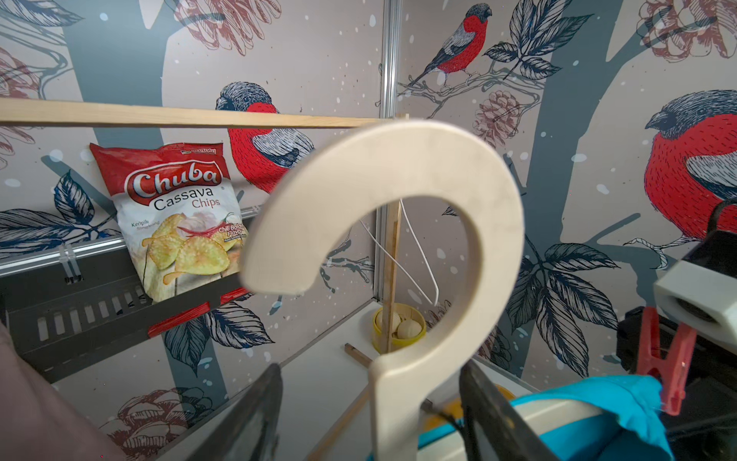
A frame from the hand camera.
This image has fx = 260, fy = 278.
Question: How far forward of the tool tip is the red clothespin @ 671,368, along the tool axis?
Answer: 4.5 centimetres

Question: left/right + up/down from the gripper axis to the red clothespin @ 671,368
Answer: 19.2 centimetres to the right; 6.1 centimetres down

